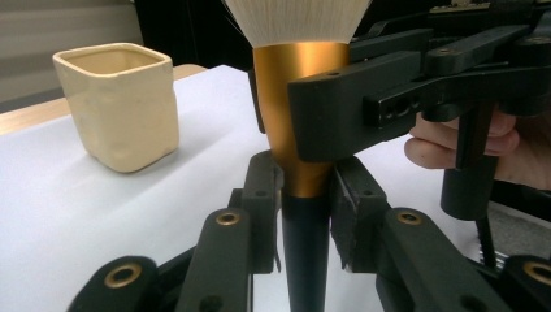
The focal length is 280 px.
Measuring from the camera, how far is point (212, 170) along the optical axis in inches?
12.41

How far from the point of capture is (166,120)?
29.8 centimetres

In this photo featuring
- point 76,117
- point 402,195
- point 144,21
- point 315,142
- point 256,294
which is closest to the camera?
point 315,142

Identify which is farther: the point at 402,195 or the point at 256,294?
the point at 402,195

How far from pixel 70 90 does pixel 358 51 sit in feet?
0.839

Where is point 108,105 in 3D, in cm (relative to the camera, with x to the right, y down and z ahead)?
(-14.5, -4.4, 24.2)

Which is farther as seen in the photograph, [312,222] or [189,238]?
[189,238]

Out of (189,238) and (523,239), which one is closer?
(189,238)

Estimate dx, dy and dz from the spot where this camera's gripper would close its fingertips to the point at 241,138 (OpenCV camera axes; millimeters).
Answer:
(-56, -31, 262)

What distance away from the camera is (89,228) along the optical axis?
9.29 inches

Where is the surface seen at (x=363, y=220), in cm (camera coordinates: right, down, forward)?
(2.1, 1.6, 6.9)

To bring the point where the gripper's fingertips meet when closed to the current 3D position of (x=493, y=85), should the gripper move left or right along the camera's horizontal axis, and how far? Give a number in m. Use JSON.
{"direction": "right", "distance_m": 0.053}

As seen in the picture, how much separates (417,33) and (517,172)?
106mm

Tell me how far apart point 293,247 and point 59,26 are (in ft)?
5.277

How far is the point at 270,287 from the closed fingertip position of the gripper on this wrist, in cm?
13.5

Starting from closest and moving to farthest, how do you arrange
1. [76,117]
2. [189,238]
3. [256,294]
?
[256,294], [189,238], [76,117]

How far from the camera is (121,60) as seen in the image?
1.002ft

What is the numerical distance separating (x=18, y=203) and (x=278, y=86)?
0.292m

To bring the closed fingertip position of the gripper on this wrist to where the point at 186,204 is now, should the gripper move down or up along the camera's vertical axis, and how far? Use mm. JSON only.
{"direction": "down", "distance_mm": 39}

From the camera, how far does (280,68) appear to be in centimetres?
7.7

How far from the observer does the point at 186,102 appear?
1.460 feet

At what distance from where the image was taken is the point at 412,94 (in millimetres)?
79

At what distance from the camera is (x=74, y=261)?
0.211 metres

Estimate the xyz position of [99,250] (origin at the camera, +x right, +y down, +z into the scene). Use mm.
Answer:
(-139, 74, 221)

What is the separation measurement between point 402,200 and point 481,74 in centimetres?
25.6

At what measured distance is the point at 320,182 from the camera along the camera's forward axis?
0.086 m

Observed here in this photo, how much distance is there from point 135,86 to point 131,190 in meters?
0.101
